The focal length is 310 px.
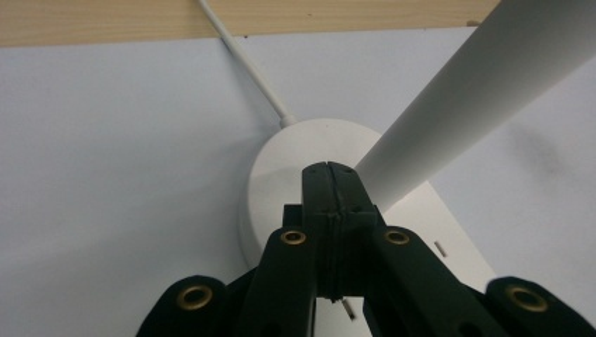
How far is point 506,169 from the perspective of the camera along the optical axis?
23.9cm

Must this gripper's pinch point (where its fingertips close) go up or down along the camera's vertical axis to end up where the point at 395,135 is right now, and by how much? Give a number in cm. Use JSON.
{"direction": "up", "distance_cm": 1.8}

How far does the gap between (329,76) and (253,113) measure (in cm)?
7.4

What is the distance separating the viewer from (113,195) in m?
0.144

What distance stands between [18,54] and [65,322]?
14.6cm

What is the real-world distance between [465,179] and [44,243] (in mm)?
248

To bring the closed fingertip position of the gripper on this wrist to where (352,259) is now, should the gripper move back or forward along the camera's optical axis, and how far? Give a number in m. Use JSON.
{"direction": "back", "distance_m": 0.035}

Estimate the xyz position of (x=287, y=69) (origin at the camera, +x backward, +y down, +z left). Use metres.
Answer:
(-0.223, -0.073, 0.008)

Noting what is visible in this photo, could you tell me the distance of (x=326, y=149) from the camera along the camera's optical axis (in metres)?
0.154

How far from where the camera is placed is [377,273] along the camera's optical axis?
0.069 m

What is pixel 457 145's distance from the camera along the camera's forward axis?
3.41 inches

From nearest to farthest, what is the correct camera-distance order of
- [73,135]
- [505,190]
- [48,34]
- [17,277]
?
[17,277]
[73,135]
[48,34]
[505,190]

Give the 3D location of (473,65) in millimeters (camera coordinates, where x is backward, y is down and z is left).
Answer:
(-72, -24, -41)

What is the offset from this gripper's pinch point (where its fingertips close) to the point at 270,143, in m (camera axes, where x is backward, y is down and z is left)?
(-0.032, -0.019, 0.023)

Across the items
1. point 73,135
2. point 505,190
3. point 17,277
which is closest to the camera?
point 17,277

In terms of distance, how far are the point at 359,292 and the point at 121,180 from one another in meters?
0.126

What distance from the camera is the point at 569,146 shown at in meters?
0.282

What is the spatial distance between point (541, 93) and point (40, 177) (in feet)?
0.621

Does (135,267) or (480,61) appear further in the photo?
(135,267)

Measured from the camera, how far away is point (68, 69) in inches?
6.67

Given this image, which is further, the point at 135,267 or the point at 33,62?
the point at 33,62

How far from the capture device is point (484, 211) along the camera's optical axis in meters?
0.209

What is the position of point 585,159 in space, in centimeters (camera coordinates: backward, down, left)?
(-27.9, -0.9, -26.4)

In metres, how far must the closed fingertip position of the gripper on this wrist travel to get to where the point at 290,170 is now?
0.031

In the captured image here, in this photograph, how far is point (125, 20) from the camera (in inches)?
8.83

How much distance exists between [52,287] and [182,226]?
2.08 inches

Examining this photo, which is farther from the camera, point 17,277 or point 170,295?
point 17,277
